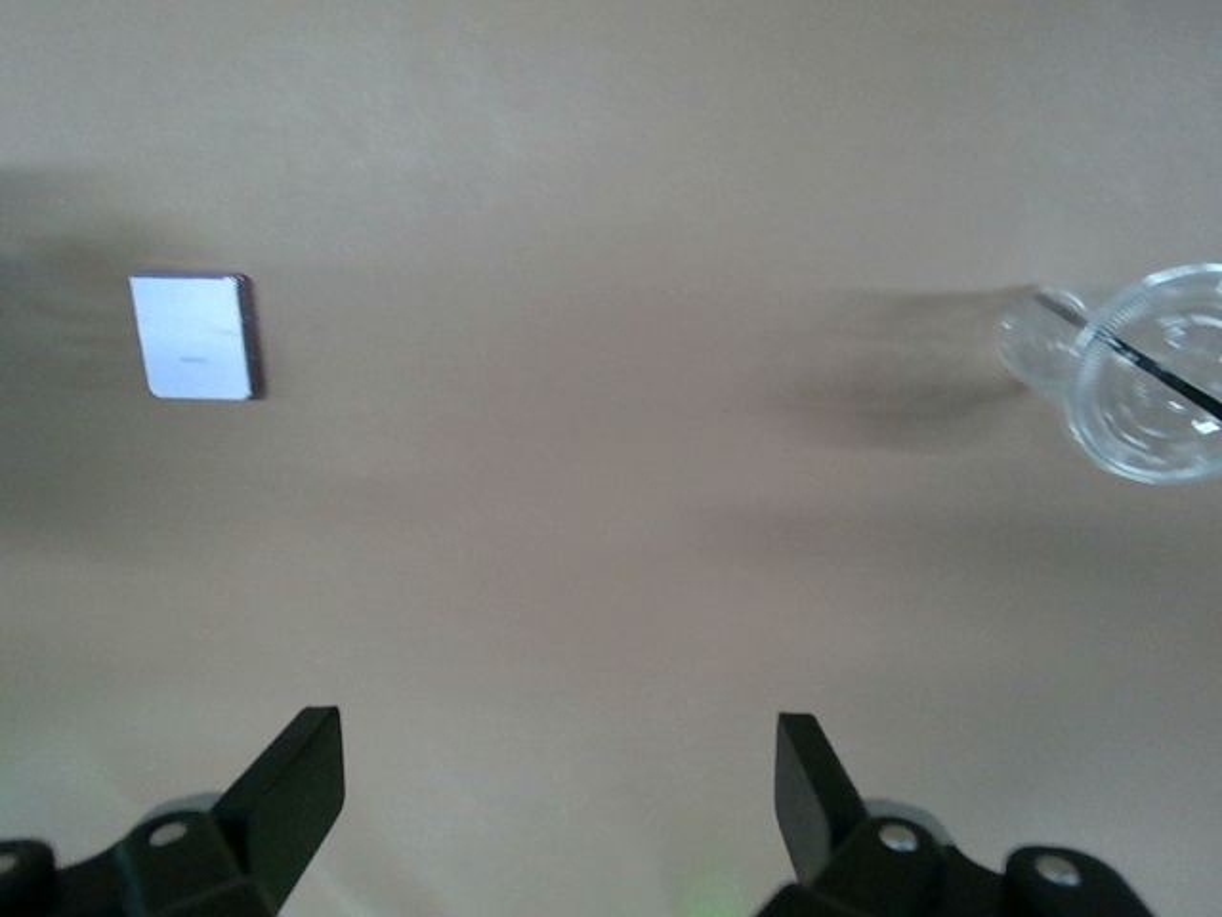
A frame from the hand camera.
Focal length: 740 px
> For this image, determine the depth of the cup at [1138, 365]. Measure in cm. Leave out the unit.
33.0
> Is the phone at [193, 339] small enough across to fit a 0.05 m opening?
no
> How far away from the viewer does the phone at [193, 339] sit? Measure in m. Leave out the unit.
0.504
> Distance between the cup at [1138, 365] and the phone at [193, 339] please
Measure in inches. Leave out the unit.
21.9
